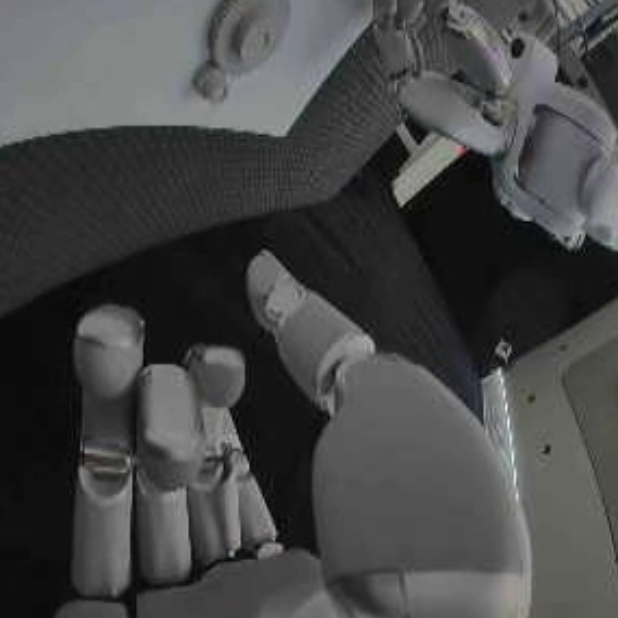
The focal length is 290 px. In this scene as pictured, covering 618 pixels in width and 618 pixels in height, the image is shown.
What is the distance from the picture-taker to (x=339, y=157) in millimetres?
558

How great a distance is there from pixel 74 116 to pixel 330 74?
10.32 inches

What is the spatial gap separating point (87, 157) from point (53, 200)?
3.4 centimetres

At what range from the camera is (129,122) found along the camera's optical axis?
0.163 meters

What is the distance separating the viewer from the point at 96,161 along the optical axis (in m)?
0.164

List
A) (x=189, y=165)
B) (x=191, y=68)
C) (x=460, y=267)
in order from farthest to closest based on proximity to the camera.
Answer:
(x=460, y=267)
(x=189, y=165)
(x=191, y=68)

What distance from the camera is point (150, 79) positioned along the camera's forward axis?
0.151 meters

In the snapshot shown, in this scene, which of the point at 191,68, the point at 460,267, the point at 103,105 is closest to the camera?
the point at 103,105

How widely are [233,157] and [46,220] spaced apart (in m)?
0.197

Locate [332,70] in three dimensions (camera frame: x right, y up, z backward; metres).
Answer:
(0.029, 0.215, -0.296)

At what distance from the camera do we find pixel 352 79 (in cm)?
33.8

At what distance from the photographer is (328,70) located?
0.949ft

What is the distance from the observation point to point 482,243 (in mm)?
2663

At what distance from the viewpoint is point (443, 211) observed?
8.885 ft

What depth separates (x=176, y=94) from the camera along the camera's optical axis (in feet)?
0.584

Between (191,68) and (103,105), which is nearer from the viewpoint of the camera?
(103,105)

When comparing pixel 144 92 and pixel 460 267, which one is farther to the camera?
pixel 460 267

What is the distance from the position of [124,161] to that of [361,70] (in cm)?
29.0

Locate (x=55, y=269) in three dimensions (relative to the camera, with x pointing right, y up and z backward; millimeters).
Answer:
(-214, 38, -192)

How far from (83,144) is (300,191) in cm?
44.6

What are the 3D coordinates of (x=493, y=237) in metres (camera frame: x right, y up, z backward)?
(1.799, 0.629, -2.582)

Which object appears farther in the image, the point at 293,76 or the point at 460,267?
the point at 460,267

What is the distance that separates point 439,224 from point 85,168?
3.068 metres
